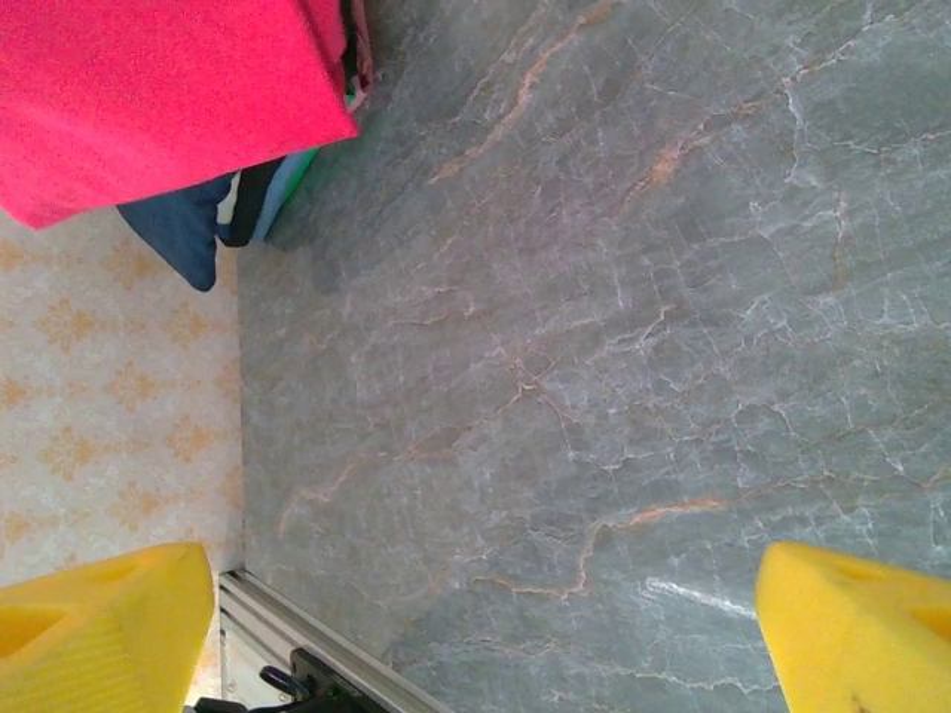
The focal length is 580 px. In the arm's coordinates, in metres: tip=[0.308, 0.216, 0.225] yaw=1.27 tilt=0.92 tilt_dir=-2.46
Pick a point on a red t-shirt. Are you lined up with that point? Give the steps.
Red t-shirt: pixel (165, 89)
Spot straight below the gripper: (859, 437)
Gap right in the image ≈ -0.241 m
Gap up in the image ≈ 0.164 m
Image right, in the arm's axes = (cos(yaw), sin(yaw)) = (cos(1.27), sin(1.27)) = (0.296, 0.955)
Image up, in the arm's axes = (-sin(yaw), cos(yaw)) = (-0.955, 0.296)
Move = gap right × image right + gap up × image up = -0.241 × (0.296, 0.955) + 0.164 × (-0.955, 0.296) = (-0.228, -0.182) m
Goal = tip + move = (0.308, 0.216) + (-0.228, -0.182) = (0.080, 0.034) m
Length of the move = √((-0.228)² + (-0.182)²) = 0.292 m
Lined up (within 0.02 m)? 0.292 ≥ 0.02, so no
